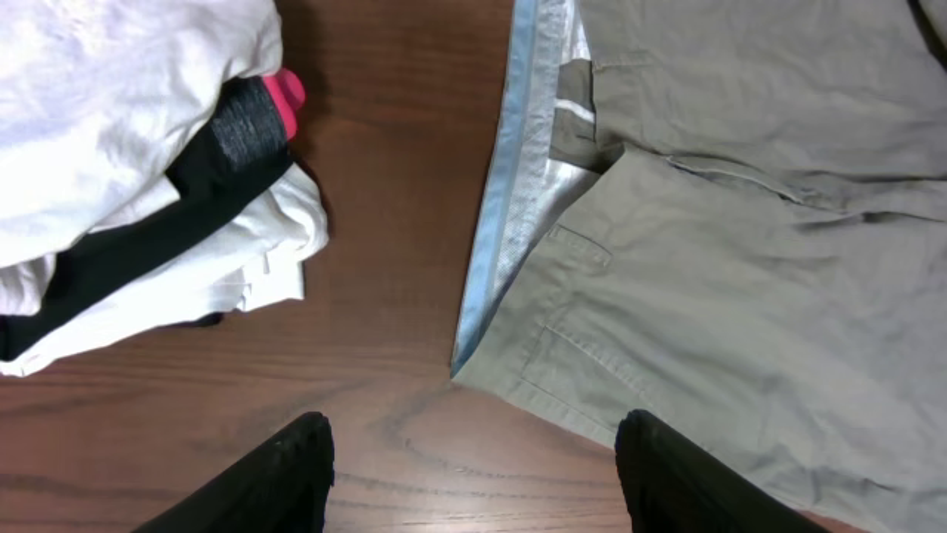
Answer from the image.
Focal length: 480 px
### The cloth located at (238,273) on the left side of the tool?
yes

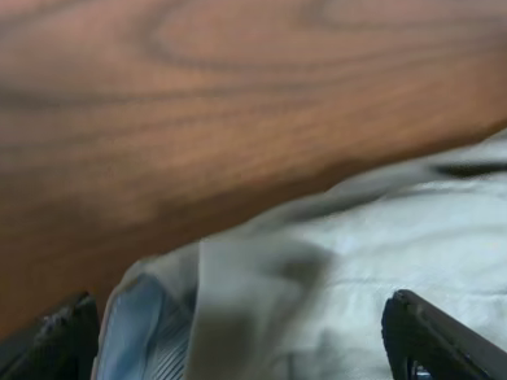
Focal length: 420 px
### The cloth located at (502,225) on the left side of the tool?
no

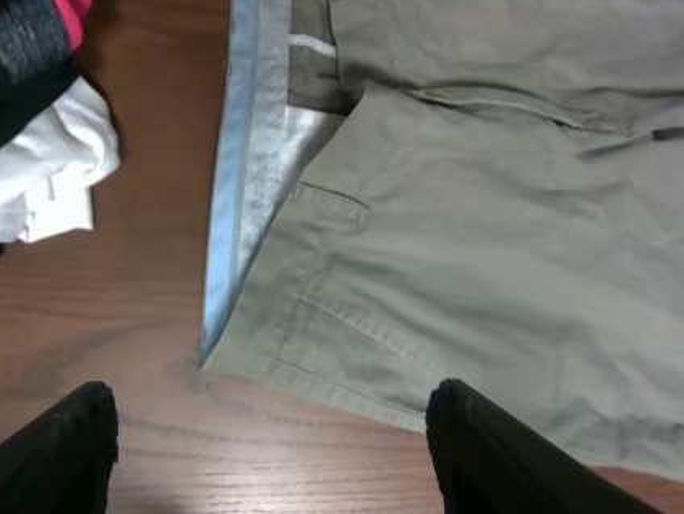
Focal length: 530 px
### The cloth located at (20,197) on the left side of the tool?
yes

